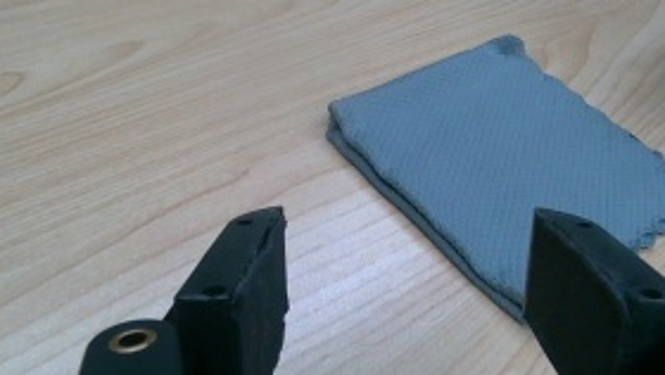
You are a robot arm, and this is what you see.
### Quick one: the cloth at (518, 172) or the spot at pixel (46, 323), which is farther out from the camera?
cloth at (518, 172)

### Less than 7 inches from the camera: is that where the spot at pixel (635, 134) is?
nope

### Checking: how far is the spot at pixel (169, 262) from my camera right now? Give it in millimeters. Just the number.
168

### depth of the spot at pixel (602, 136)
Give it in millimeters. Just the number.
232

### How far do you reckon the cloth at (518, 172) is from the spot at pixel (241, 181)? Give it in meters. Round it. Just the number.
0.11

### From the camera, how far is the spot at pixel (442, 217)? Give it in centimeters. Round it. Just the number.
19

